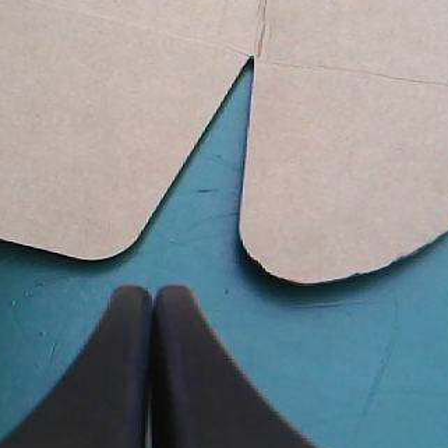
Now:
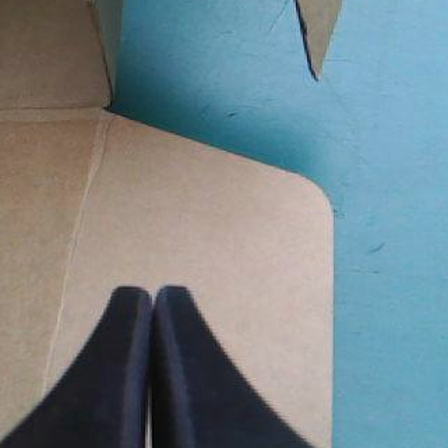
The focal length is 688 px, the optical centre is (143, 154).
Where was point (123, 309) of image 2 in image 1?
on the gripper
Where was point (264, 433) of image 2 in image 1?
on the gripper
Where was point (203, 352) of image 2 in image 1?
on the gripper
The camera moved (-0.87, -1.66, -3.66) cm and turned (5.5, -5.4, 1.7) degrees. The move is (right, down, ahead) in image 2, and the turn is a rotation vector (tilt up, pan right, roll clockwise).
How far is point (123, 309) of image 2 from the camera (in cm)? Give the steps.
Match in image 1: it moves with the camera, so can't triangulate
Depth by eye ≈ 10.7 cm
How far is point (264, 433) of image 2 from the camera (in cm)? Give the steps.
Match in image 1: it moves with the camera, so can't triangulate
Depth by eye ≈ 7.5 cm
